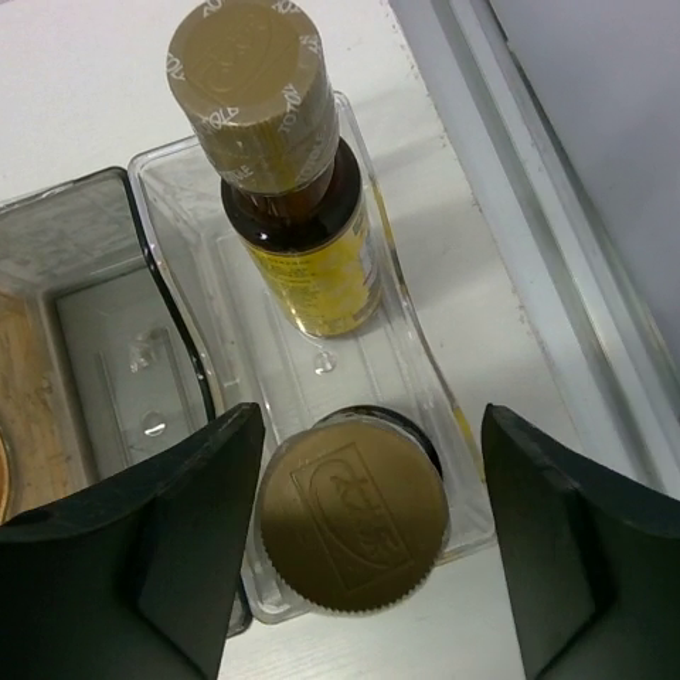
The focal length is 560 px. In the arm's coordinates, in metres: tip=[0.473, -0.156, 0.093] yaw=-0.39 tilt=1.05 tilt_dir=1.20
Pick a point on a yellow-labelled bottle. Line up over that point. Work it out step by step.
Yellow-labelled bottle: at (353, 517)
Spot straight below the gripper: (369, 415)
Gap right in the image ~ 0.001 m
Gap up in the image ~ -0.018 m
Image right, in the arm's axes = (cos(yaw), sin(yaw)) = (cos(-0.39), sin(-0.39)) = (0.925, -0.380)
Image up, in the arm's axes = (-sin(yaw), cos(yaw)) = (0.380, 0.925)
Move = gap right * image right + gap up * image up = 0.001 * (0.925, -0.380) + (-0.018) * (0.380, 0.925) = (-0.006, -0.017) m
New position = tip + move = (0.473, -0.156) + (-0.006, -0.017) = (0.467, -0.173) m
Length of the move = sqrt((-0.006)**2 + (-0.017)**2) = 0.018 m
Lined up before the move (within 0.02 m)? 0.018 < 0.02, so yes
